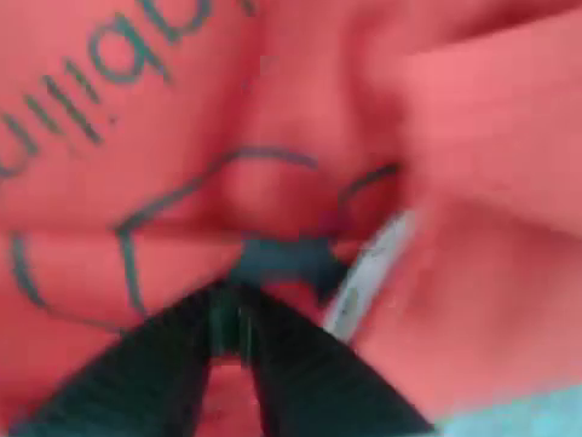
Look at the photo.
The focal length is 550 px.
Operator: Which sits further from the lens, the surface at (225, 304) or the surface at (150, 390)? Answer in a sentence.
Robot: Between the surface at (150, 390) and the surface at (225, 304), the one lying at greater depth is the surface at (225, 304).
Operator: Which sits further from the lens, the surface at (247, 105) or the surface at (336, 395)? Answer in a sentence.
Robot: Between the surface at (336, 395) and the surface at (247, 105), the one lying at greater depth is the surface at (247, 105).
Operator: What is the depth value of the surface at (84, 136), in meters? Answer in a sentence.
Robot: The camera's distance to the surface at (84, 136) comes out to 0.13 m.
Operator: What depth would a depth sensor at the camera report for the surface at (27, 16), in meters? Answer in a sentence.
Robot: The depth at the surface at (27, 16) is 0.12 m.
